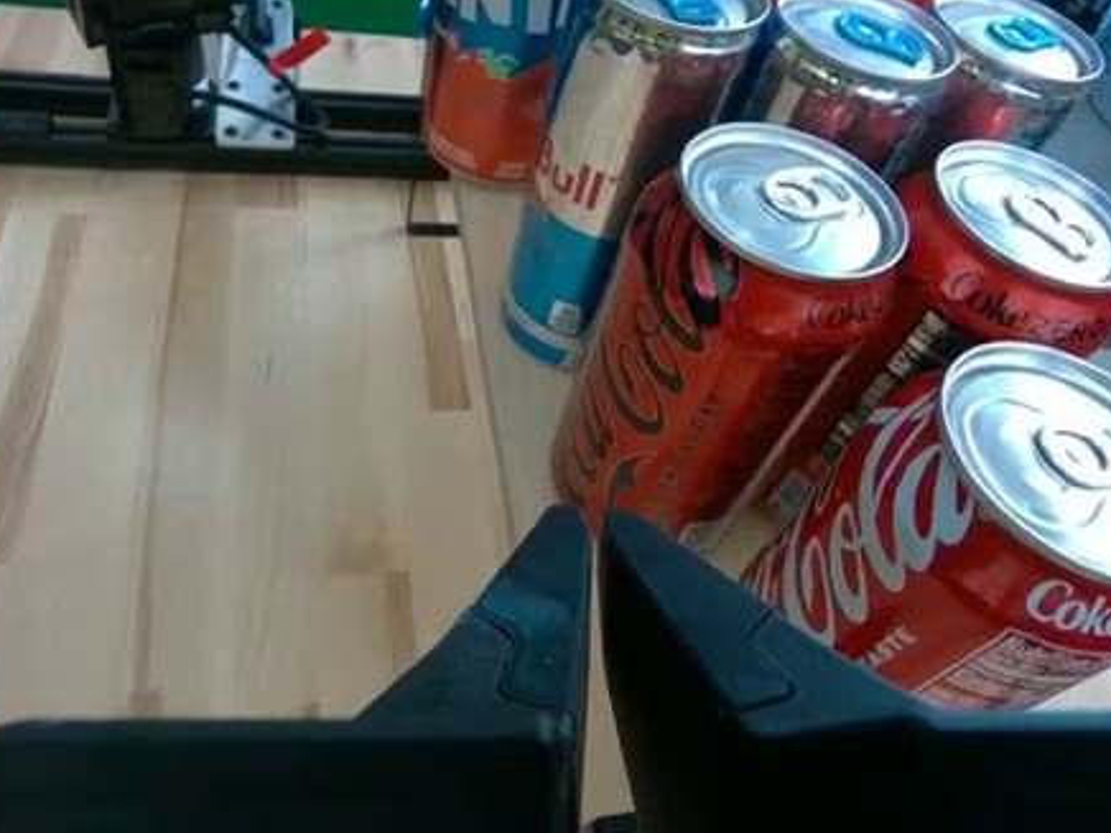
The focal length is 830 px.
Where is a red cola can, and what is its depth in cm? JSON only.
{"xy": [1020, 271], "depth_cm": 18.8}
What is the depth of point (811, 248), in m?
0.177
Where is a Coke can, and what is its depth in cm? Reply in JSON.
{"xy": [997, 551], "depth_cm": 14.3}
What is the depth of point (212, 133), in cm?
53.9
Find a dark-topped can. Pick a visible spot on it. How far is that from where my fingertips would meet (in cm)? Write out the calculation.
Where the fingertips would meet: at (611, 546), depth ≈ 10.9 cm
Dark-topped can: at (860, 57), depth ≈ 21.3 cm
Ahead = object depth - fingertip depth = 21.3 - 10.9 = 10.4 cm
Right of the fingertips ≈ 7.5 cm
Down from the fingertips ≈ -10.9 cm
Distance = √(ahead² + right² + down²) = √(10.4² + 7.5² + (-10.9)²) = 16.8 cm
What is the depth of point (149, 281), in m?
0.482
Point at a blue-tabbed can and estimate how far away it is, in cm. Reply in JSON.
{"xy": [668, 16], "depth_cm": 20.8}
